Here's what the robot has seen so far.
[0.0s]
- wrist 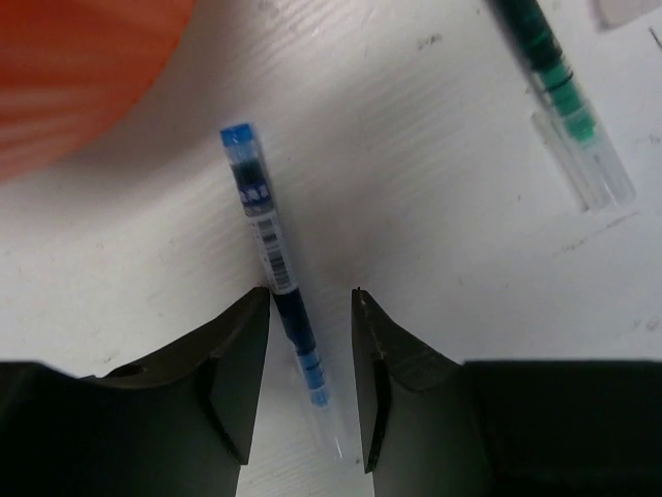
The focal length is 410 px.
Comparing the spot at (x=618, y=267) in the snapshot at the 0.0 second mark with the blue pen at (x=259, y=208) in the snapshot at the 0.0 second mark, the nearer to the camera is the blue pen at (x=259, y=208) in the snapshot at the 0.0 second mark.
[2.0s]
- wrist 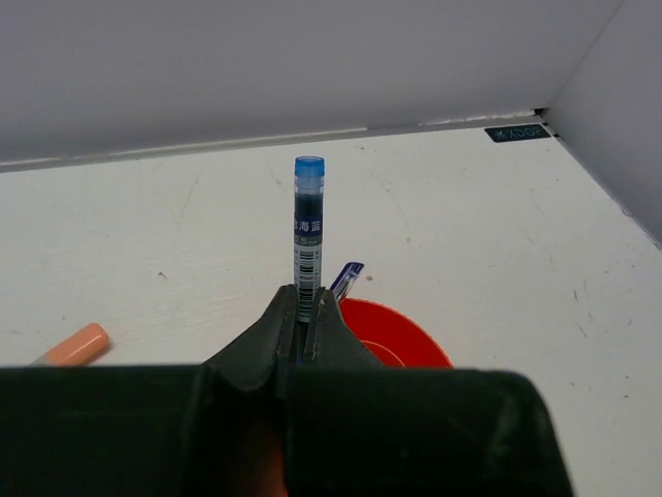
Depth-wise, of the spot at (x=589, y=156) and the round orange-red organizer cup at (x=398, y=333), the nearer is the round orange-red organizer cup at (x=398, y=333).
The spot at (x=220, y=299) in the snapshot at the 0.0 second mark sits 15.2 centimetres from the camera.
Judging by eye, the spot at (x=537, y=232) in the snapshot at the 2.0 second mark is 49.6 centimetres from the camera.
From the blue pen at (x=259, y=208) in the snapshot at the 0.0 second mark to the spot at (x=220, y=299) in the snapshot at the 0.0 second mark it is 4.0 centimetres.
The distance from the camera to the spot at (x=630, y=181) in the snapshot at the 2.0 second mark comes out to 58.3 centimetres.
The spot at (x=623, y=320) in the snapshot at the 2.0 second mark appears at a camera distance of 43.4 centimetres.
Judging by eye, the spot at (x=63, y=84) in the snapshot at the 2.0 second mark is 42.4 centimetres from the camera.
